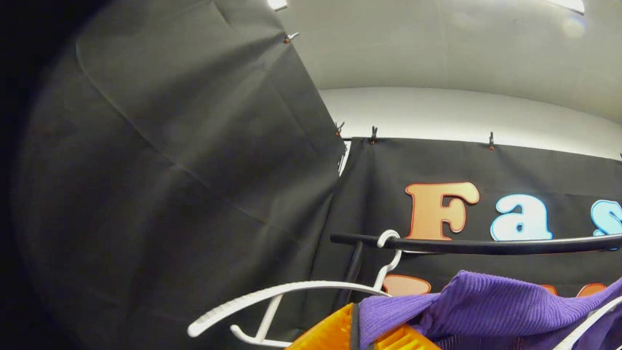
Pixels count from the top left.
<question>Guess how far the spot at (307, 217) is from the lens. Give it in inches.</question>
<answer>34.5 in.</answer>
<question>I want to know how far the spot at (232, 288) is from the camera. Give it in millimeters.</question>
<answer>554 mm.</answer>
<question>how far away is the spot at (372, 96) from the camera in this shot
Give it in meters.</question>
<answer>2.033 m.</answer>
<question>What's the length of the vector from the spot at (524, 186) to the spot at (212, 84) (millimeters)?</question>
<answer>1070 mm.</answer>
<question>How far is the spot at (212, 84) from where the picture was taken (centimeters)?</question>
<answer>53.1 cm.</answer>
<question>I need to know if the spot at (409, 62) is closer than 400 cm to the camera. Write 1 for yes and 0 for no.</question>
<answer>1</answer>
